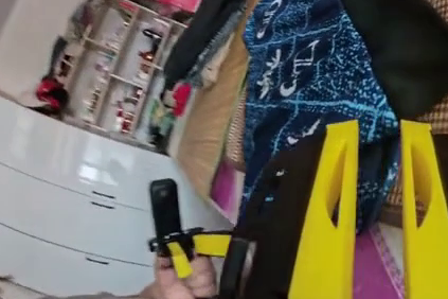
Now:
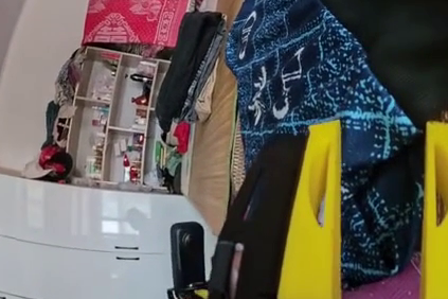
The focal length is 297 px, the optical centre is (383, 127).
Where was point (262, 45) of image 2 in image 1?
[281, 29]
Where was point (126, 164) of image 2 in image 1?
[119, 115]
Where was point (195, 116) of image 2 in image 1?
[200, 81]
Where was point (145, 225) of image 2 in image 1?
[124, 178]
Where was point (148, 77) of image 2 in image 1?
[159, 35]
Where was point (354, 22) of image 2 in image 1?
[366, 30]
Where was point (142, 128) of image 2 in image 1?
[142, 83]
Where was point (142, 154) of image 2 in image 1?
[137, 108]
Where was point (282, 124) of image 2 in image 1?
[287, 101]
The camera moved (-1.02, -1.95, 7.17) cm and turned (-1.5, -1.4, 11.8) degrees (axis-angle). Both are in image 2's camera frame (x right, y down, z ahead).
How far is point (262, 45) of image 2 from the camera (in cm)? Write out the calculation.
In image 1: (281, 29)
Lens distortion: too large to triangulate
Estimated depth ≈ 61.6 cm
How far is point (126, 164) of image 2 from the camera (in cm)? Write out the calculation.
In image 1: (119, 115)
Lens distortion: too large to triangulate
Estimated depth ≈ 273.4 cm
